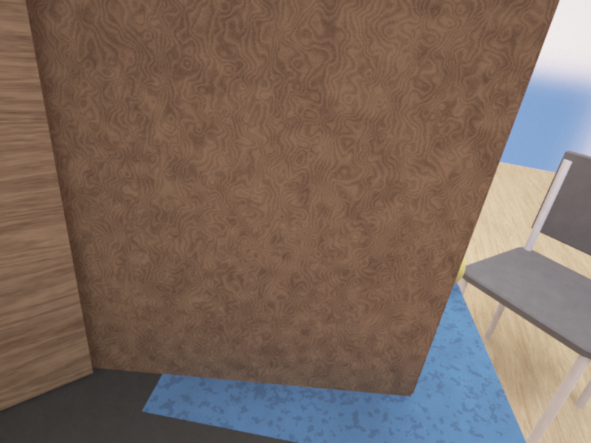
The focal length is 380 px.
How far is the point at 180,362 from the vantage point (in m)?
0.353

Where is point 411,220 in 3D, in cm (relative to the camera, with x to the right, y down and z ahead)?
(8.7, -0.1, 28.3)

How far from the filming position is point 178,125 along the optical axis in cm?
25.3

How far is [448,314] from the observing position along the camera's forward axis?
0.489 metres

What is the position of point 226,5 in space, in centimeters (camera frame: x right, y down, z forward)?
(-4.0, -12.6, 22.1)

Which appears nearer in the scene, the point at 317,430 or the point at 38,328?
the point at 38,328

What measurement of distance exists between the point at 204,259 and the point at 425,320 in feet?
0.635

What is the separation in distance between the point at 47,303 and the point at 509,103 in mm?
363

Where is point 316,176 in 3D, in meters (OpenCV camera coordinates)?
(0.015, -0.032, 0.268)

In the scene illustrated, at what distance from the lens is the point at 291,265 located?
302 mm

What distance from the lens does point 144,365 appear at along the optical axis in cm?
35.6

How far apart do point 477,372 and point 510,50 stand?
1.070 ft

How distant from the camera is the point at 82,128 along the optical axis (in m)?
0.255

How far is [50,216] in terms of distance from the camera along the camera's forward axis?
0.887 feet

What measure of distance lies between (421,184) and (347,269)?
3.42 inches

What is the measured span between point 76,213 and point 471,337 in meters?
0.439

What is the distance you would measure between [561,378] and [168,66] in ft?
6.102

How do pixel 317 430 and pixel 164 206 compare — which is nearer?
pixel 164 206

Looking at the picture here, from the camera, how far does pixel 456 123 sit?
0.250 metres

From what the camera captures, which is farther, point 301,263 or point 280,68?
point 301,263

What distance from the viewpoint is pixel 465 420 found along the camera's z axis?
0.353 m

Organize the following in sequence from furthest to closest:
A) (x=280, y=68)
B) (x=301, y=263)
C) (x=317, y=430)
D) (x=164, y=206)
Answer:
1. (x=317, y=430)
2. (x=301, y=263)
3. (x=164, y=206)
4. (x=280, y=68)

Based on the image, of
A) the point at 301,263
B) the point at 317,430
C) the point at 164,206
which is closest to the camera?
the point at 164,206
